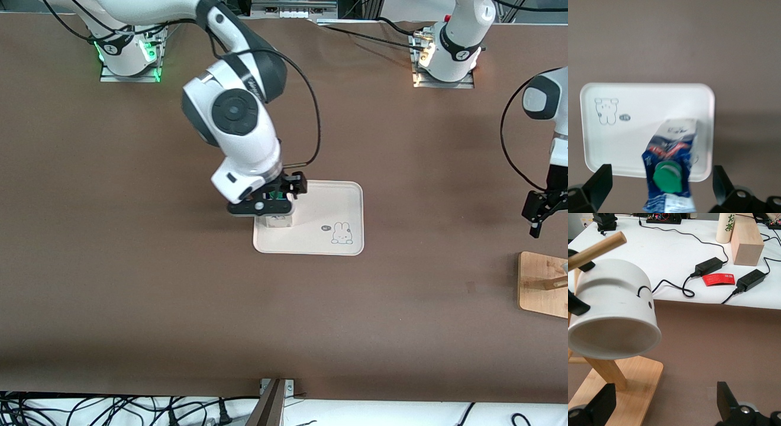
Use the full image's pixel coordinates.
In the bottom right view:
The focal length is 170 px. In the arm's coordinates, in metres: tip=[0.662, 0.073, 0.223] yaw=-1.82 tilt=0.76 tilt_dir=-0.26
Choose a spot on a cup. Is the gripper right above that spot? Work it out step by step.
Cup: at (610, 315)
Spot straight below the gripper: (673, 422)
Offset right in the picture ≈ -0.046 m
Offset up in the picture ≈ 0.041 m
Picture right, in the arm's axes = (cos(yaw), sin(yaw)) = (cos(-1.82), sin(-1.82)) = (-0.247, -0.969)
Picture up, in the arm's axes = (-sin(yaw), cos(yaw)) = (0.969, -0.247)
Move = offset right × picture right + offset up × picture up = -0.046 × (-0.247, -0.969) + 0.041 × (0.969, -0.247) = (0.051, 0.034) m
Target = tip + move = (0.662, 0.073) + (0.051, 0.034) = (0.713, 0.107) m
Distance to move = √(0.051² + 0.034²) = 0.061 m
Lined up (within 0.02 m)? 0.061 ≥ 0.02, so no
